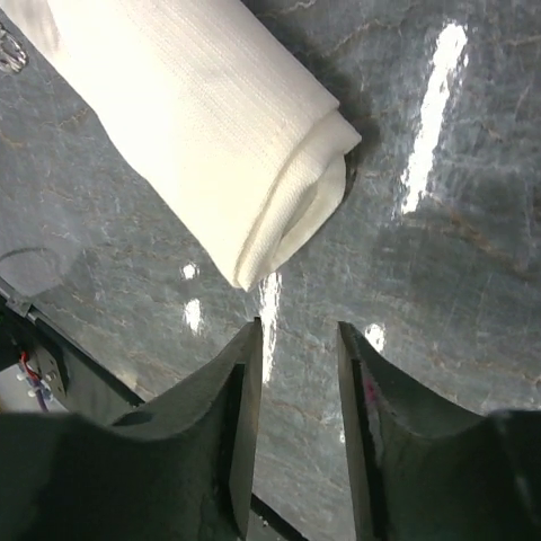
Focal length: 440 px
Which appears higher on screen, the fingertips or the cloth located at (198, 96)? the cloth located at (198, 96)
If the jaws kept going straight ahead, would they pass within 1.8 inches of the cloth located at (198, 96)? nope
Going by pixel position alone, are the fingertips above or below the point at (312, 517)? above
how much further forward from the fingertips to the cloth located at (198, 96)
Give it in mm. 59 millimeters
